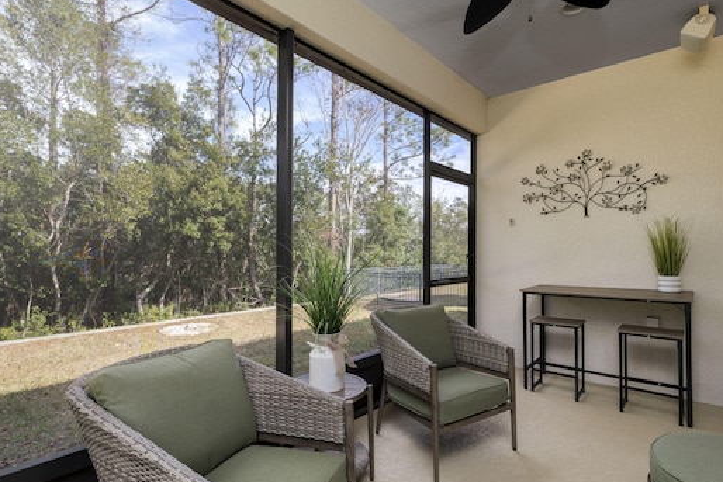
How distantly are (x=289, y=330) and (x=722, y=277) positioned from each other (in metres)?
3.38

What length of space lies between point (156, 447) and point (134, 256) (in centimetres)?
97

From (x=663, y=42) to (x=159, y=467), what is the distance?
4266 millimetres

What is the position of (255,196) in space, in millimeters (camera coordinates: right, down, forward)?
(-629, -266, 2368)

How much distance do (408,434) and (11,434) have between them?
2044mm

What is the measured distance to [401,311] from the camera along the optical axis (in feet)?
8.74

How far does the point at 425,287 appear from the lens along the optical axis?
11.8 ft

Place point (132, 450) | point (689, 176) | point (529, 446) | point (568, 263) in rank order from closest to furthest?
point (132, 450)
point (529, 446)
point (689, 176)
point (568, 263)

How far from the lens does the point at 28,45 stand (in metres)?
1.58

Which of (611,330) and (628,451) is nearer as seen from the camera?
(628,451)

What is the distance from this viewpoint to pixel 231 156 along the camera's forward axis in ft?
7.35

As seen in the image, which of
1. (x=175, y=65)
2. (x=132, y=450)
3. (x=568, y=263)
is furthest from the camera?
(x=568, y=263)

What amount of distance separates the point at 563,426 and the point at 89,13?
11.7 feet

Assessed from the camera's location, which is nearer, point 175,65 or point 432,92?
point 175,65

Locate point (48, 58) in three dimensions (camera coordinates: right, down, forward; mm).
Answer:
(-1232, -720, 1615)

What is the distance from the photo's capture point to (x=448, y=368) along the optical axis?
2.64m

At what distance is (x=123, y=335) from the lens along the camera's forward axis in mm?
1838

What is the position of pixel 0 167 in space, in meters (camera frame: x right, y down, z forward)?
(-1.33, -0.27, 1.51)

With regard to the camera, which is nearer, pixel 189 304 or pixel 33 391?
pixel 33 391

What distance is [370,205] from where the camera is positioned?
10.3ft

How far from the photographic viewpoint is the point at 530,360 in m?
3.67

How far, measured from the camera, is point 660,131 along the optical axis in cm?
327

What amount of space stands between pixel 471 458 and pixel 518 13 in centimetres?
300
